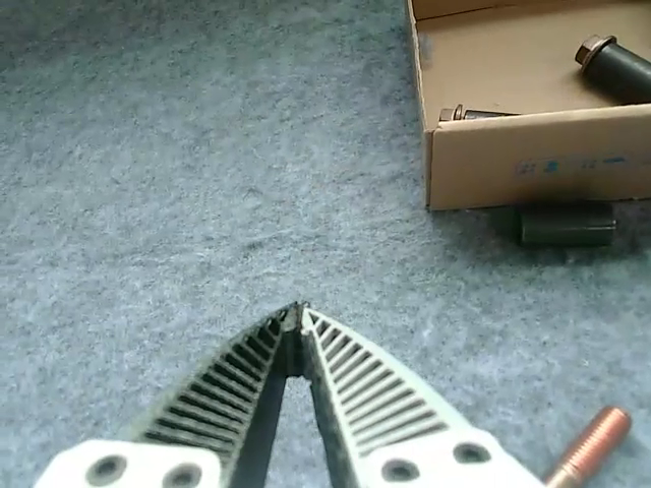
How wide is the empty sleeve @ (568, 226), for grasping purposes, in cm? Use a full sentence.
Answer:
The estimated width of the empty sleeve @ (568, 226) is 1.7 centimetres.
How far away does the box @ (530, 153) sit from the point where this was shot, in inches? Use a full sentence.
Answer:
In this image, the depth of the box @ (530, 153) is roughly 6.9 inches.
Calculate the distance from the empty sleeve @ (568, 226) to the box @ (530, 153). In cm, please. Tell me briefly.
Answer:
Straight-line distance, the empty sleeve @ (568, 226) to the box @ (530, 153): 3.2 centimetres.
